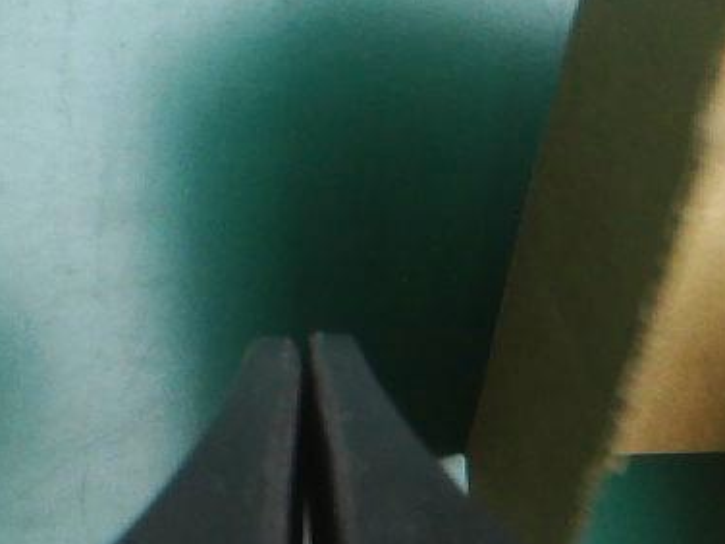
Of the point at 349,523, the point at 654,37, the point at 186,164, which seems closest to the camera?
the point at 349,523

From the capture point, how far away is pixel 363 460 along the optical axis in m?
0.089

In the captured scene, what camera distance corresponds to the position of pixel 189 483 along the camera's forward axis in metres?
0.085

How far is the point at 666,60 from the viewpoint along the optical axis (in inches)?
6.38

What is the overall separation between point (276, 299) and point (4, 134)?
8.1 cm

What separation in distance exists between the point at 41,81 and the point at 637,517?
0.214 m

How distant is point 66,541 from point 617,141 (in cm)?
15.0

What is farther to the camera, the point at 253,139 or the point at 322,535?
the point at 253,139

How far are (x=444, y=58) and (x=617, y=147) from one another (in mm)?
113

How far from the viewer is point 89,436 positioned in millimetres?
226

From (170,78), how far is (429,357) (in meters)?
0.106

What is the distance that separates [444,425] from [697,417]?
0.261 ft

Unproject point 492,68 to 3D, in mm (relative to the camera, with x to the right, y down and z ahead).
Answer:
(40, -62, 289)

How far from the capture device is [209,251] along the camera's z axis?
24.2cm

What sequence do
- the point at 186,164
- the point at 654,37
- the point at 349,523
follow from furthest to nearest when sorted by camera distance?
the point at 186,164
the point at 654,37
the point at 349,523

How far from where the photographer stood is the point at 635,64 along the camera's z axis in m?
0.171

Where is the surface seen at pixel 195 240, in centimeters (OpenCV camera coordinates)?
(-4.2, -0.8, 24.0)

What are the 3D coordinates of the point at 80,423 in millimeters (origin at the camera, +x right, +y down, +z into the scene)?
(-66, 35, 225)

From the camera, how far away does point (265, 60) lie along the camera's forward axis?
0.823ft

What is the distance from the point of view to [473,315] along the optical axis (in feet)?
0.928

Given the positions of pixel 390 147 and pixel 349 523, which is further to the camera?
pixel 390 147

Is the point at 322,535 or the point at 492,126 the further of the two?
the point at 492,126

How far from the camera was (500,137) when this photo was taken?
0.290m
